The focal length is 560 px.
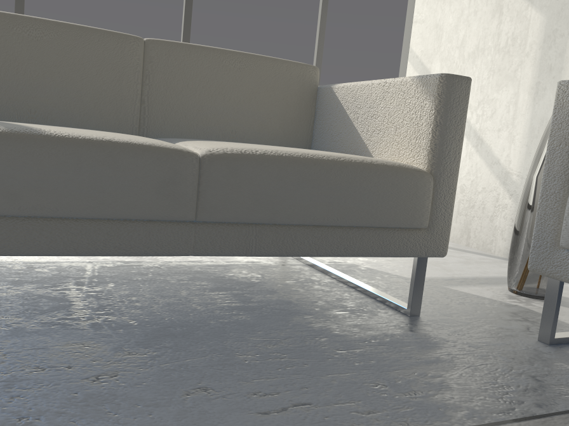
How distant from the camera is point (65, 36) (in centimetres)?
148

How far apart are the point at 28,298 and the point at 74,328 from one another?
22 centimetres

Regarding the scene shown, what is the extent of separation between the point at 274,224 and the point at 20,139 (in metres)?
0.51

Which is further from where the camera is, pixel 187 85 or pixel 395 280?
pixel 395 280

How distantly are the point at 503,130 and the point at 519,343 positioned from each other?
1428 mm

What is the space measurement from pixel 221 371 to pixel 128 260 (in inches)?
32.2

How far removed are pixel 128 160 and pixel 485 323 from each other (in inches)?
37.2

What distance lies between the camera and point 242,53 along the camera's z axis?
1.71m

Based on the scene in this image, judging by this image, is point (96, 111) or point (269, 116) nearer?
point (96, 111)

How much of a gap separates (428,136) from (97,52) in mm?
904

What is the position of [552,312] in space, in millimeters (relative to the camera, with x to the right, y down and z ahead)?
(601, 224, 1274)

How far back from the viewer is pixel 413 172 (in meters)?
1.30

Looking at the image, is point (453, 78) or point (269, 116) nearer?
point (453, 78)

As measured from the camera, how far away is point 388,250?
1.31 meters

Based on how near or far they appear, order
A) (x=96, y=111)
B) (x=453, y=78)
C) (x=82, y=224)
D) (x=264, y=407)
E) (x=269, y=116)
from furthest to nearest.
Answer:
(x=269, y=116), (x=96, y=111), (x=453, y=78), (x=82, y=224), (x=264, y=407)

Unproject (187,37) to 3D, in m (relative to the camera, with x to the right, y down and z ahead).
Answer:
(-0.62, -1.11, 3.55)

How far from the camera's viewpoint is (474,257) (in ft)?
7.71

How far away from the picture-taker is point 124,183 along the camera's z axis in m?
1.01

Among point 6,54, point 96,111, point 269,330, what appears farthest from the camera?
point 96,111

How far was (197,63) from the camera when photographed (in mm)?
1644

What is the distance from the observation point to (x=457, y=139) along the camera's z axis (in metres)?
1.35

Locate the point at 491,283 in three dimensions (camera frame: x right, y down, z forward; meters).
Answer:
(0.68, 0.23, 1.87)

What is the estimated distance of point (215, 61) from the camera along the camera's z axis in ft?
5.47
